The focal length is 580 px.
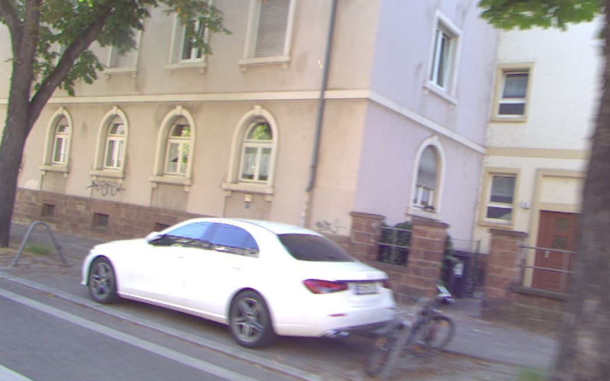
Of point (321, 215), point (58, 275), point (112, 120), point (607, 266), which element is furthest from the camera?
point (112, 120)

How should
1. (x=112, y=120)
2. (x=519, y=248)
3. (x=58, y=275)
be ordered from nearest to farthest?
(x=519, y=248)
(x=58, y=275)
(x=112, y=120)

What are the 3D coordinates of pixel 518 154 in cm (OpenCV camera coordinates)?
(613, -103, 1597)

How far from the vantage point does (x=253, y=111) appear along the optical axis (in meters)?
14.6

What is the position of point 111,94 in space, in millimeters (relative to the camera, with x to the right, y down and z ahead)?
(-5695, -2728, 18748)

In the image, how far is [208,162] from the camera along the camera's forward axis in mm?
15435

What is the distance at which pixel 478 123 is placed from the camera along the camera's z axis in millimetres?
16315

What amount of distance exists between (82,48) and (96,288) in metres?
6.64

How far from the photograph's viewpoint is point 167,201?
53.9ft

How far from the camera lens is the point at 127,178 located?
1766 cm

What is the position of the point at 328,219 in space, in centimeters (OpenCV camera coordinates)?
(53, 61, 1258)

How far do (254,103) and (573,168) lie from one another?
860cm

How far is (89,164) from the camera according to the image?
1910 centimetres

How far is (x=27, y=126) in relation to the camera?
13145mm

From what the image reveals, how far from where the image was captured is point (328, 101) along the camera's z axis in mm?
12981

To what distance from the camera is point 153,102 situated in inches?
674

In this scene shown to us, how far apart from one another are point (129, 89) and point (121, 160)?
6.68ft

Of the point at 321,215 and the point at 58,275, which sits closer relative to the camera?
the point at 58,275

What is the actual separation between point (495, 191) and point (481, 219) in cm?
91

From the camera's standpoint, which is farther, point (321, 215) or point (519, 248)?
point (321, 215)

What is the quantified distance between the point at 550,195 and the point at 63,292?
39.3ft

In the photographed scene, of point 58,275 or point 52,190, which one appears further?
point 52,190

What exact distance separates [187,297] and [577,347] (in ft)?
16.0
